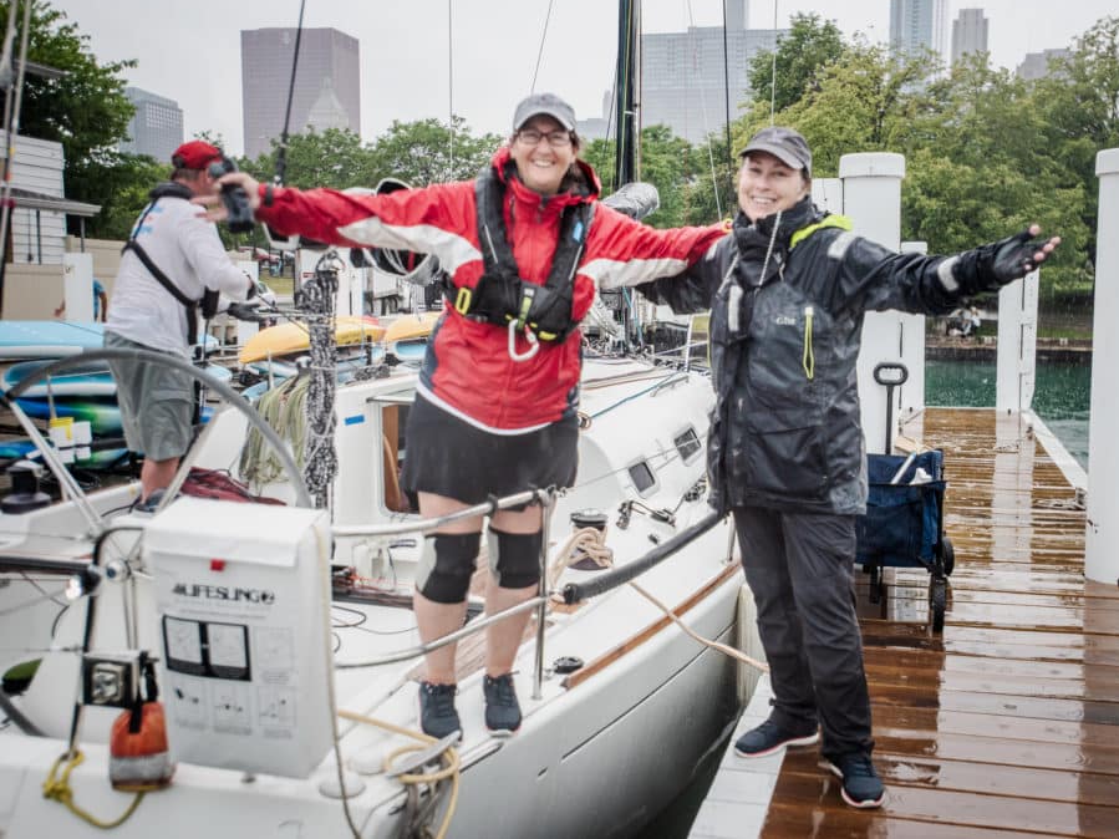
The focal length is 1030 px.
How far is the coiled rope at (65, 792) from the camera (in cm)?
235.0
